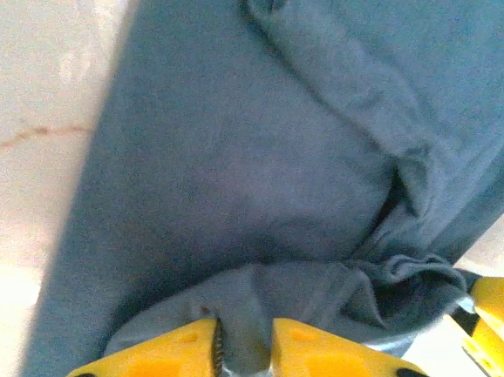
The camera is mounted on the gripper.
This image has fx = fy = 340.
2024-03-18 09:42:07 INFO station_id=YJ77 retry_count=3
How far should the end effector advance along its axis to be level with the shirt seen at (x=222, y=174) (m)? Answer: roughly 0.024 metres
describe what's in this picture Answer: A wrinkled dark blue-grey piece of cloth is spread over a pale surface, with yellow gripper fingers at the bottom and right edges of the frame.
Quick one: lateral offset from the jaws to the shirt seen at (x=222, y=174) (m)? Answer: 0.007 metres left
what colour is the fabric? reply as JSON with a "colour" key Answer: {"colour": "dark blue-grey"}
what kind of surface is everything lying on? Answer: It's lying on a pale, off-white surface with a brownish mark on the left.
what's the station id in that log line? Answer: YJ77
